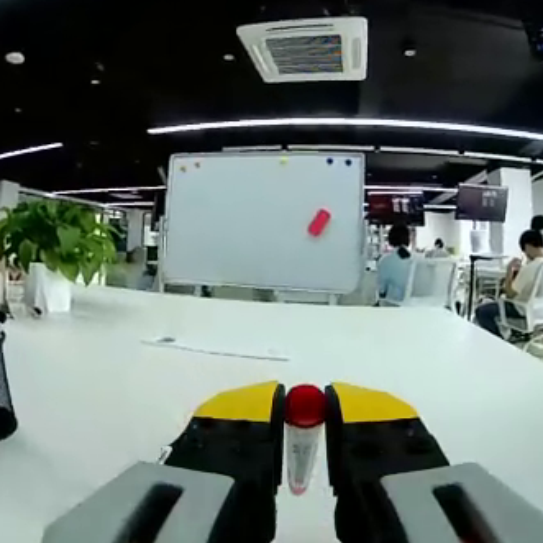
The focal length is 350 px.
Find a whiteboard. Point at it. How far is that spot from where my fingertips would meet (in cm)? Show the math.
Where the fingertips would meet: pixel (320, 368), depth ≈ 12.8 cm
Whiteboard: pixel (263, 222), depth ≈ 148.6 cm
Ahead = object depth - fingertip depth = 148.6 - 12.8 = 135.8 cm
Right of the fingertips ≈ -13.5 cm
Down from the fingertips ≈ -8.0 cm
Total distance = √(ahead² + right² + down²) = √(135.8² + (-13.5)² + (-8.0)²) = 136.7 cm
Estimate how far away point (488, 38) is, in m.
2.378
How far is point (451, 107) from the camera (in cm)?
383.5
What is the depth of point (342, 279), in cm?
142.2
